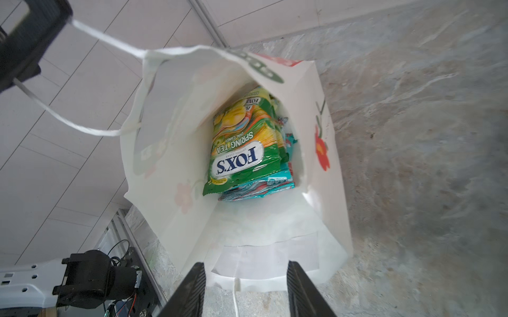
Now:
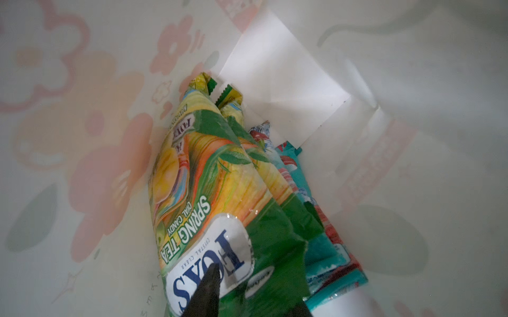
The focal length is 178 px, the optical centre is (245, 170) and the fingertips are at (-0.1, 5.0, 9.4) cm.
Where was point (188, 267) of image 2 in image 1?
[229, 157]
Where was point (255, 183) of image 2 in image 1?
[273, 136]
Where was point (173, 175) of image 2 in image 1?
[240, 118]
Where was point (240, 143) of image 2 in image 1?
[273, 120]
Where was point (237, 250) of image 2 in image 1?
[256, 155]
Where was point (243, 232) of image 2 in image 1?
[261, 149]
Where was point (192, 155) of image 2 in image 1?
[253, 114]
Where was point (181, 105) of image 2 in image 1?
[255, 90]
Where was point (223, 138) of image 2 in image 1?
[268, 115]
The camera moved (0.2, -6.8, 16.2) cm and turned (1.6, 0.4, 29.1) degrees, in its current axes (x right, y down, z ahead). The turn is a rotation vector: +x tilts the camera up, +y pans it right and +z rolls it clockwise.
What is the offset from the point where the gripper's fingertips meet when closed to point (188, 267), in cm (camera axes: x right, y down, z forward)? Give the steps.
Same point in image 1: (229, 157)
Lens distortion: small, but non-square pixels can throw off triangulation
Estimated depth ≈ 11.2 cm
Right of the camera ≈ -3.5 cm
Down from the camera ≈ 5.7 cm
Offset = (right, down, depth) − fingertips = (-3.5, 5.7, 11.2) − (-0.1, 5.0, 9.4) = (-3.4, 0.7, 1.8) cm
Would the fingertips close on that exact spot? maybe
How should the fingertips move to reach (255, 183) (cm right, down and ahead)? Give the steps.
Same point in image 1: (273, 136)
Lens distortion: small, but non-square pixels can throw off triangulation
Estimated depth ≈ 10.6 cm
Right of the camera = (x − centre x) × depth / focal length = (255 − 245) × 10.6 / 178 = 0.6 cm
Down from the camera = (y − centre y) × depth / focal length = (183 − 170) × 10.6 / 178 = 0.8 cm
Offset = (right, down, depth) − fingertips = (0.6, 0.8, 10.6) − (-0.1, 5.0, 9.4) = (0.7, -4.2, 1.2) cm
Would the fingertips close on that exact spot? no
